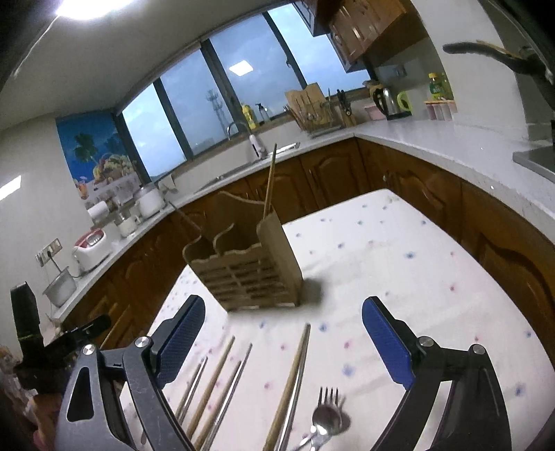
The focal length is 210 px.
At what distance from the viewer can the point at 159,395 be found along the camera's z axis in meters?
0.042

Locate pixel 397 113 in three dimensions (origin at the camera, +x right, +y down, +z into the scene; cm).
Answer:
(74.6, -79.9, 106.1)

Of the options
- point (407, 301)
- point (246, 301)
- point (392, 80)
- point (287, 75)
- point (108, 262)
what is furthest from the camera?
point (287, 75)

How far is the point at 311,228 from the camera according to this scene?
1.679 feet

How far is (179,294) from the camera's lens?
1.640ft

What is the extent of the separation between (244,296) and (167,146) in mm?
2275

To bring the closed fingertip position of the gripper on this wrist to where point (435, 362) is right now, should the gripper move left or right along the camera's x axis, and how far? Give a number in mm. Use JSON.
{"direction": "right", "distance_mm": 53}

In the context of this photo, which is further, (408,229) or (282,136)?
(282,136)

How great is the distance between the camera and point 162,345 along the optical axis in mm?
66

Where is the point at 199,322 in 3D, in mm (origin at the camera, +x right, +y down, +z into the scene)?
(-42, 44, 99)

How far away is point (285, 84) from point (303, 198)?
1176 mm

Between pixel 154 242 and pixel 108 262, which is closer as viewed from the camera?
pixel 108 262

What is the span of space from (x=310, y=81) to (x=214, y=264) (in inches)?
76.66

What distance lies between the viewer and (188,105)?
172.7 centimetres

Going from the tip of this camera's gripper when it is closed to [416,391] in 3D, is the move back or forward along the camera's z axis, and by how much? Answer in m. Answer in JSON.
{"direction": "back", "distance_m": 0.088}

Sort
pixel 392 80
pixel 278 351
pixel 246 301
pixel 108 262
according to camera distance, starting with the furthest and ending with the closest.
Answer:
pixel 392 80 > pixel 108 262 > pixel 246 301 > pixel 278 351

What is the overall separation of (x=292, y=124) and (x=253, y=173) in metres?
0.670

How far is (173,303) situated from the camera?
470 millimetres

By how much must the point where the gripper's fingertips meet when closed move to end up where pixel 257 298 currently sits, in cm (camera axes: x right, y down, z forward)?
(-3.9, 6.1, 20.3)

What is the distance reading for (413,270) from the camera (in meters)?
0.273

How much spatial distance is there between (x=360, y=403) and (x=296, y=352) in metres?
0.111

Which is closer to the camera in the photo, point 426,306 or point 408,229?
point 426,306

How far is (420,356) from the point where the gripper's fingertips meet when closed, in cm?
8.8

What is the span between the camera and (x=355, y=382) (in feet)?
0.594

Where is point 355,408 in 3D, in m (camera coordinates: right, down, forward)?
(0.073, 0.172, 0.153)

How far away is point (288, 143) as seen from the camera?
5.506 feet

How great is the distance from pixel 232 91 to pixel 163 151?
3.261 ft
